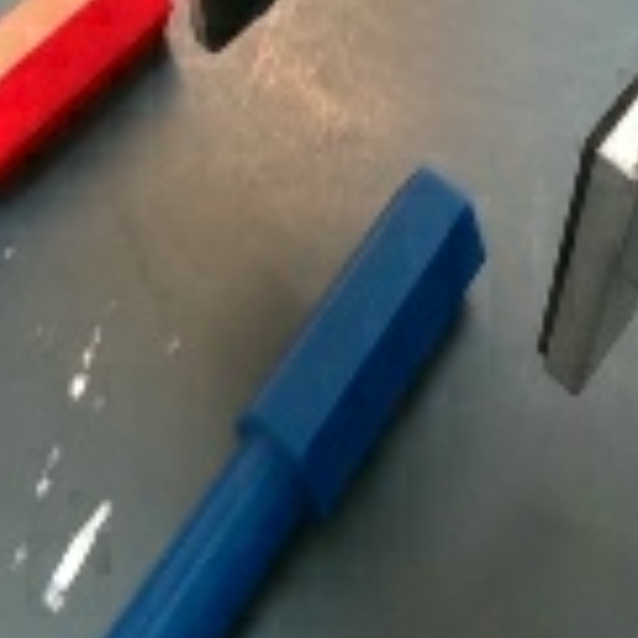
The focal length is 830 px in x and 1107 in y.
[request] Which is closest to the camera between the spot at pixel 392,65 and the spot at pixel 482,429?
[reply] spot at pixel 482,429
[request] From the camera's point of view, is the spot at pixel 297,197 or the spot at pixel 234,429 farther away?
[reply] spot at pixel 297,197
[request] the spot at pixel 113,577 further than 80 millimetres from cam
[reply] Yes.
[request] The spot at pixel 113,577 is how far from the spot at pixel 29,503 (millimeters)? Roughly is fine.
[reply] 21
